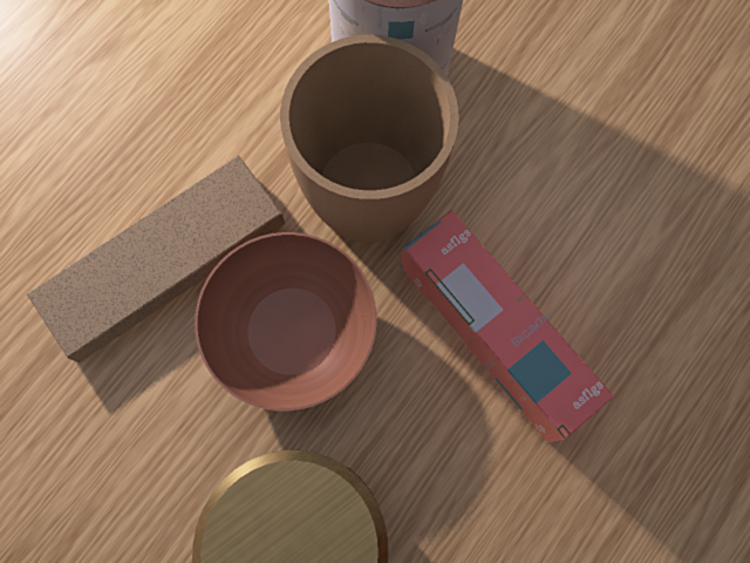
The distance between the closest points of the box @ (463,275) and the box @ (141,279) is 68 millimeters.
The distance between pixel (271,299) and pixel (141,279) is 68 millimeters.
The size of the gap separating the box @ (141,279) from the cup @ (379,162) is 16 millimeters.
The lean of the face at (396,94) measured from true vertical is 4°.
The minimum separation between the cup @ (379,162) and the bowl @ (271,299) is 9 millimeters.
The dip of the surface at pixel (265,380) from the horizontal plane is 41°.
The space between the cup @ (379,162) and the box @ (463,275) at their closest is 8 millimeters.
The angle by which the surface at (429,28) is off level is 90°.
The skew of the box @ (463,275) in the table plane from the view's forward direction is 42°.
